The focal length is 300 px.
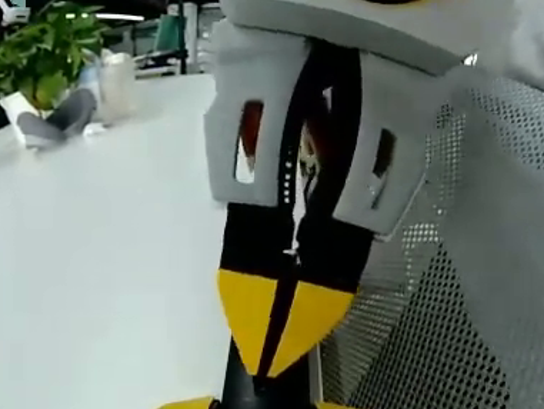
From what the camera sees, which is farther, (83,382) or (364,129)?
(83,382)

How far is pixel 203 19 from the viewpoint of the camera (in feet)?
17.464

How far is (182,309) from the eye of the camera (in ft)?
0.525

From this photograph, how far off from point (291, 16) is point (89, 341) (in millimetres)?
177

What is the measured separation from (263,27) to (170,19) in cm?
177.8

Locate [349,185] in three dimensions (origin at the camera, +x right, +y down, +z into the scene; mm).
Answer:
(24, -6, 92)

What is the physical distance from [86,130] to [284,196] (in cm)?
52.7

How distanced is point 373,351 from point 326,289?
9.7cm

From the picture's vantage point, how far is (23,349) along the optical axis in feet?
0.389

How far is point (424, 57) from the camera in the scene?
2.99 inches

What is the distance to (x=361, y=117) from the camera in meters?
0.090

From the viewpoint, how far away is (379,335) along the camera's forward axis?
0.543ft

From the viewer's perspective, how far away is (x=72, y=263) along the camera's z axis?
0.615 feet

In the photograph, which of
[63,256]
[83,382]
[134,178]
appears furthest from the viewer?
[134,178]

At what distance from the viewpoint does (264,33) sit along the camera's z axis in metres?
0.085

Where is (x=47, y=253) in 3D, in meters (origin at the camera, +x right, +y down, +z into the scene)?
(-0.184, 0.032, 0.195)

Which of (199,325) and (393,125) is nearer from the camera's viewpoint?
(393,125)

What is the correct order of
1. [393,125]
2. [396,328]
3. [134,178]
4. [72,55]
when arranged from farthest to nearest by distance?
1. [72,55]
2. [134,178]
3. [396,328]
4. [393,125]

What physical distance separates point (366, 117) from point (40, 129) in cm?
55.4

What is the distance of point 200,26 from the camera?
17.775 feet

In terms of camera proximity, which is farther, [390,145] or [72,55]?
[72,55]

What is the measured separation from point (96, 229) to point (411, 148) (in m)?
0.240

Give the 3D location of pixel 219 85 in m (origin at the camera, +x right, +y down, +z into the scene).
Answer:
(-0.017, -0.039, 0.091)
